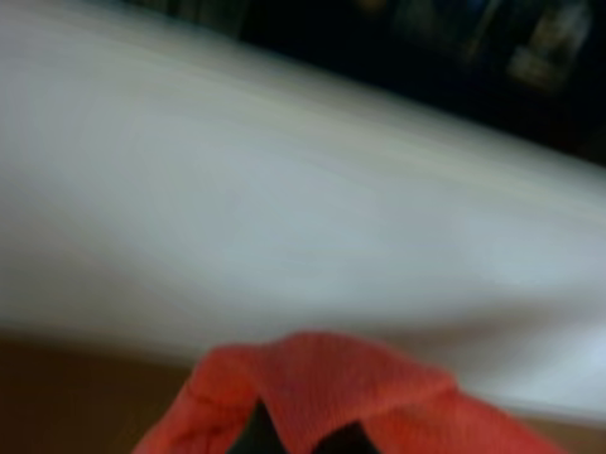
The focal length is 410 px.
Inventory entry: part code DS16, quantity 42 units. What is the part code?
The part code is DS16.
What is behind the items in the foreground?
There is a blurry, pale, wall-like surface with a dark area above it.
What is the distance between the spot at pixel (546, 433) and the fabric near (318, 386), measured point to point in centimeters? Digits only.
75.3
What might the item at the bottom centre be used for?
Possibly wiping or covering things
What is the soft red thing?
A piece of fabric
